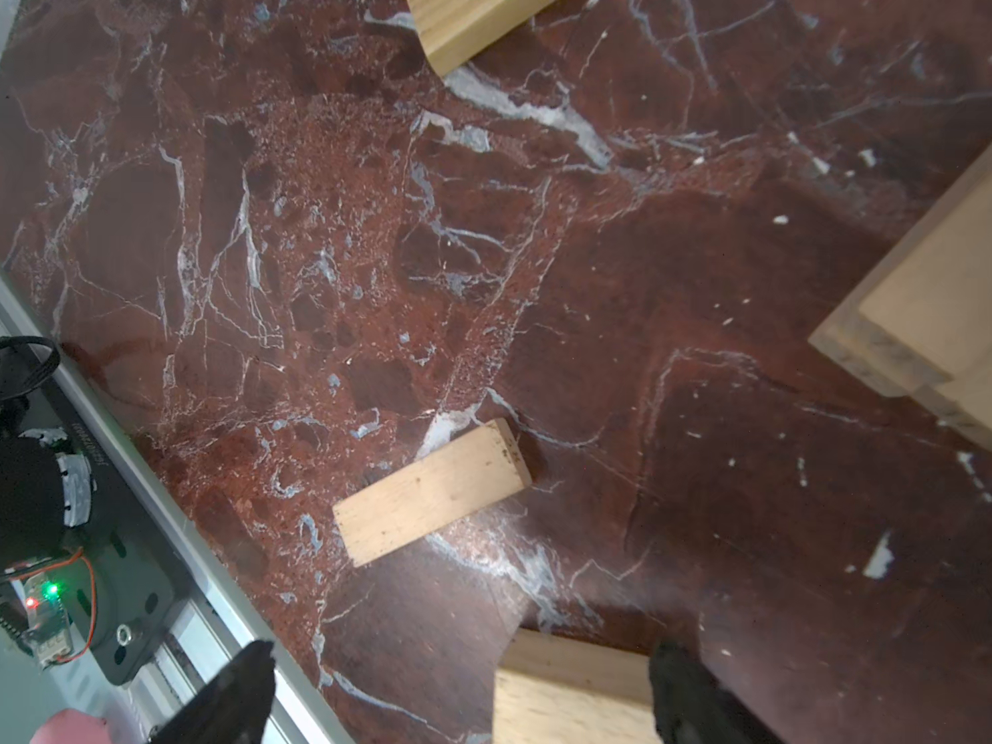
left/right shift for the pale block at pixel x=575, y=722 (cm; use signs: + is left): -3.5
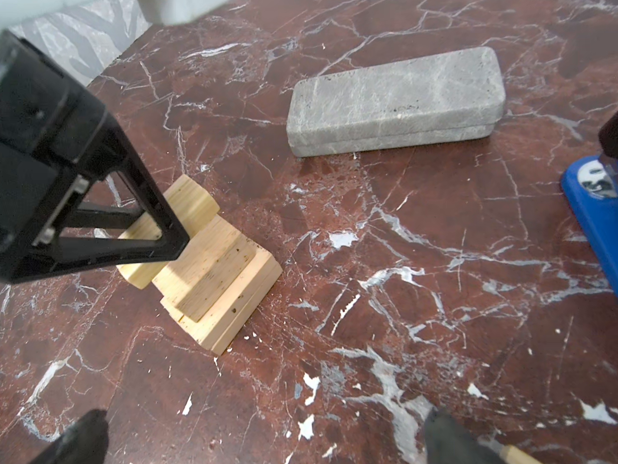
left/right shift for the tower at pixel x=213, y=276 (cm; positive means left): 2.9
